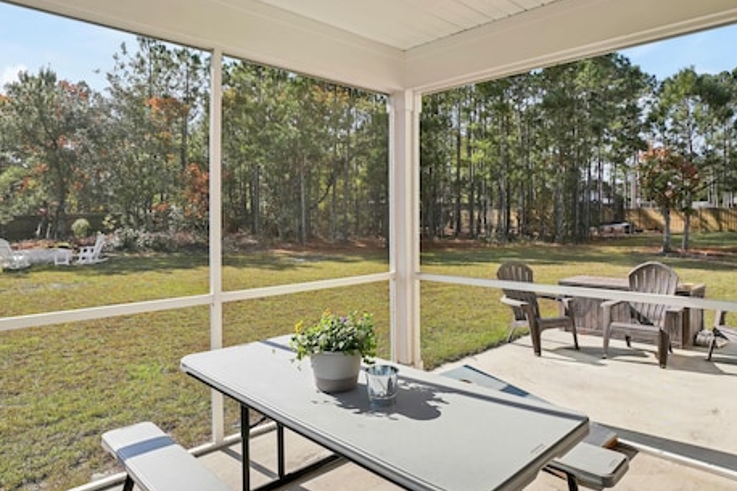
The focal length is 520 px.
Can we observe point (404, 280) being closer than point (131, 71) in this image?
No

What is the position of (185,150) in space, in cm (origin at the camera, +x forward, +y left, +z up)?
(320, 111, 58)

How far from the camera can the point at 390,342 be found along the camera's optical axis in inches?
180

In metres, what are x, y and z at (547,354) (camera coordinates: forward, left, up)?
(3.93, -1.39, -0.84)

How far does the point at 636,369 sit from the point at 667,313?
49 centimetres

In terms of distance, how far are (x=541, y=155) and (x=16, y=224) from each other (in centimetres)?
325

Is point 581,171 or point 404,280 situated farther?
point 404,280

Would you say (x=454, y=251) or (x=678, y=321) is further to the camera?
(x=454, y=251)

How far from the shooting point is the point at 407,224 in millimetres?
4465

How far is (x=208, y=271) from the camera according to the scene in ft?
10.9

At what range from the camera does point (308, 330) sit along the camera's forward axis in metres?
2.16

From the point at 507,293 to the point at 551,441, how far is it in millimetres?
2516

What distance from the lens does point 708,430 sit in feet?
10.2

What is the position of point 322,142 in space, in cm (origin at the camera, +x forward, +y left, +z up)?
(399, 35, 80)

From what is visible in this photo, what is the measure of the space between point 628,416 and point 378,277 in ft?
6.96

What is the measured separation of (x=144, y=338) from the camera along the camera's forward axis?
3128 mm

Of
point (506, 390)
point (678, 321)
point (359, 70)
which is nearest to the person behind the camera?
point (506, 390)

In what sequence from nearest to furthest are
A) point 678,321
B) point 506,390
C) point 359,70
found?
point 506,390
point 678,321
point 359,70

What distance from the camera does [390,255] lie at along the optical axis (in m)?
4.53

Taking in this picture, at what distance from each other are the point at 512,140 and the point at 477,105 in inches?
17.6

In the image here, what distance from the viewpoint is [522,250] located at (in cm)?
388

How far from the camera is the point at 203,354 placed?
2.68 m

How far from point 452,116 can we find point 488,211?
0.88 meters
